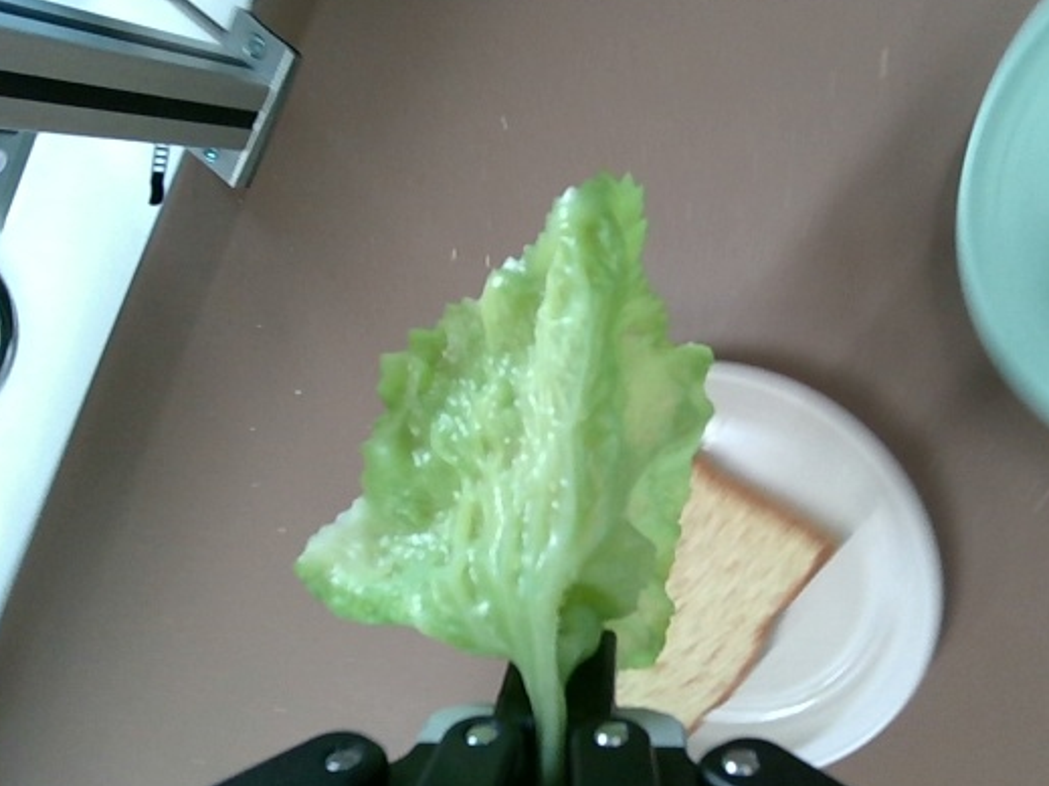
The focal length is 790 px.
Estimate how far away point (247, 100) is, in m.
0.395
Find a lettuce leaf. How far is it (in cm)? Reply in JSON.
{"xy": [510, 530], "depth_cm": 12.9}
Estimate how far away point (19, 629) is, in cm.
59.4
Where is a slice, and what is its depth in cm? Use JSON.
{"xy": [748, 552], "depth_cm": 34.0}
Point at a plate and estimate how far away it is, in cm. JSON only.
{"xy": [843, 663], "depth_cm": 34.9}
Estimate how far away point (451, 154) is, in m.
0.383
